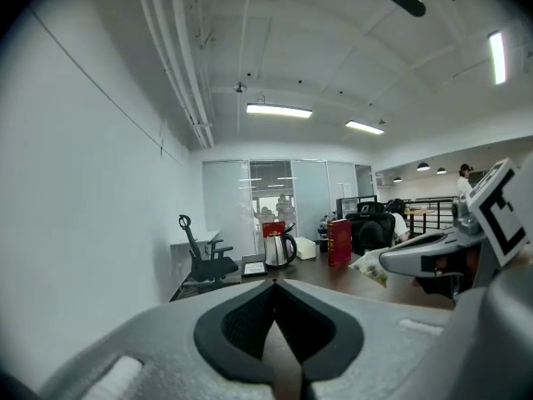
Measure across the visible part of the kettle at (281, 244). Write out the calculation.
True span ≈ 20.2 cm
Edges: (264, 246), (295, 244)
Apparent span = √((295 - 264)² + (246 - 244)²) = 31 px
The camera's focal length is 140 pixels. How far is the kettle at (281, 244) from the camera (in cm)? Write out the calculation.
Depth = focal length × true span / apparent span = 140 × 20.2 / 31 = 91.2 cm
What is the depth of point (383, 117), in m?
3.074
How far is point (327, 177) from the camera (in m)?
3.761
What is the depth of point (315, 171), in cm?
366.9
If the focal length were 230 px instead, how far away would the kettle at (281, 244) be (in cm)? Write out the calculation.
Depth = focal length × true span / apparent span = 230 × 20.2 / 31 = 149.9 cm
